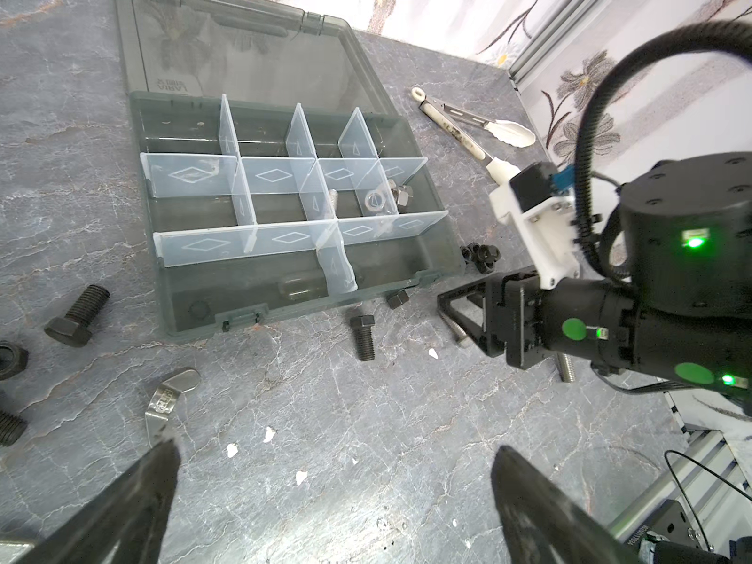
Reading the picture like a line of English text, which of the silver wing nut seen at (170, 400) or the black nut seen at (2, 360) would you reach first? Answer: The black nut
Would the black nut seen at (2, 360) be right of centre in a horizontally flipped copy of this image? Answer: Yes
